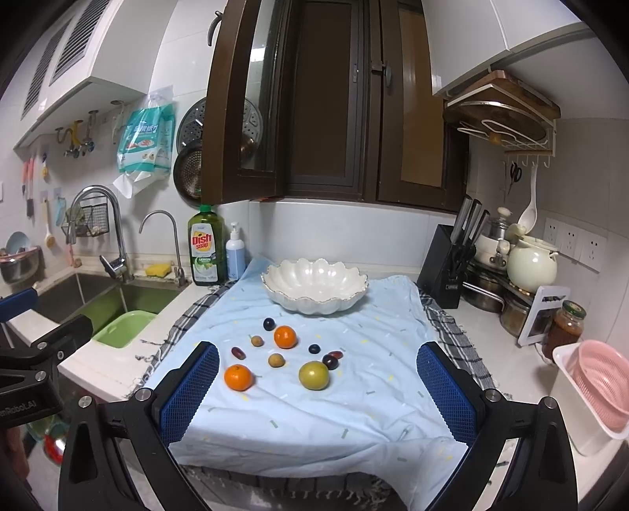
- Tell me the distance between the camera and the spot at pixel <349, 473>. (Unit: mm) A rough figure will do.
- Estimated at 267 mm.
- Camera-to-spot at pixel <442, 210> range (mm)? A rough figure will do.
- About 788 mm from the camera.
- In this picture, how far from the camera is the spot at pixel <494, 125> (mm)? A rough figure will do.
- I'd estimate 401 mm.
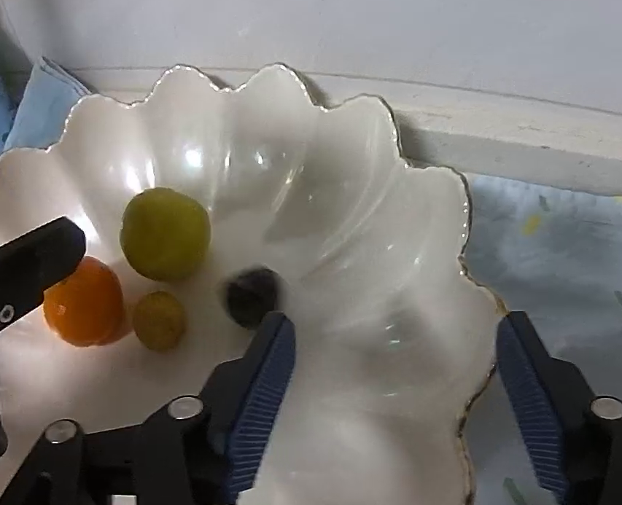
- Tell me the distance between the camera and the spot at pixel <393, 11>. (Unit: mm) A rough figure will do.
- Estimated at 194 mm.
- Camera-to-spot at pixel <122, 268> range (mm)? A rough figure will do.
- About 244 mm from the camera.
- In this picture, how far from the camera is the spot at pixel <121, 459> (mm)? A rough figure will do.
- I'd estimate 75 mm.
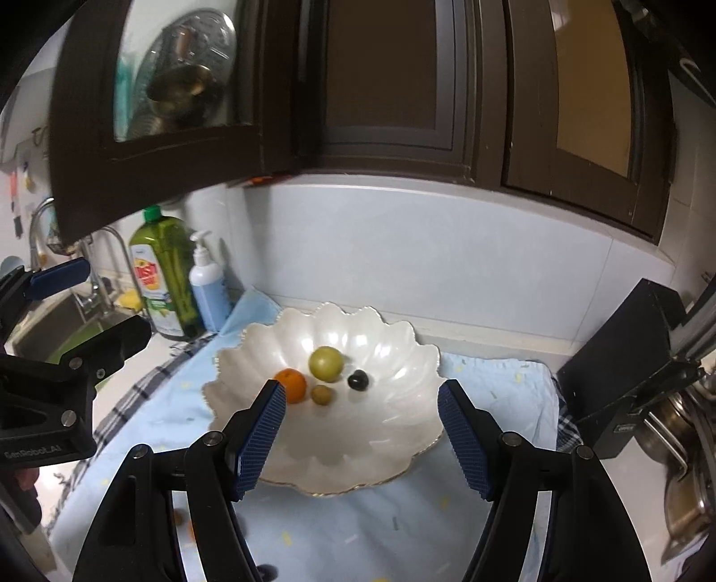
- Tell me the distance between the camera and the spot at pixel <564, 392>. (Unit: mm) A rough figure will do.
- Estimated at 324 mm.
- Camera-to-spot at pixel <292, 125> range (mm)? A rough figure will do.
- About 343 mm from the camera.
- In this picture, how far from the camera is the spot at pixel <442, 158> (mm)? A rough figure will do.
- I'd estimate 403 mm.
